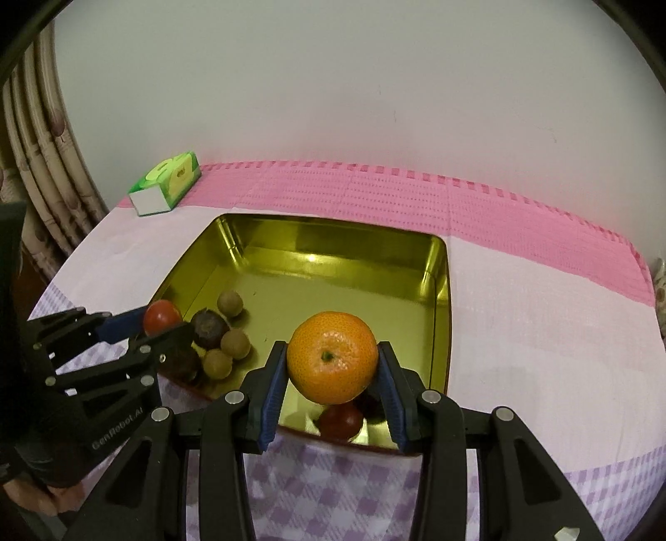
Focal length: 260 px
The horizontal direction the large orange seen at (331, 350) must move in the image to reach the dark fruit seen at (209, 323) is left.
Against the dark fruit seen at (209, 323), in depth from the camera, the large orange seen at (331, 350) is closer.
